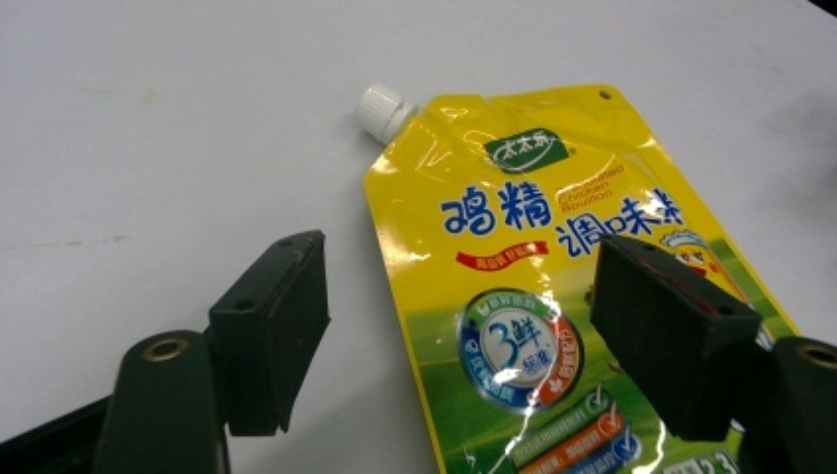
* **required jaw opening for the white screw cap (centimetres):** 2.2
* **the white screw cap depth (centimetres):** 18.3
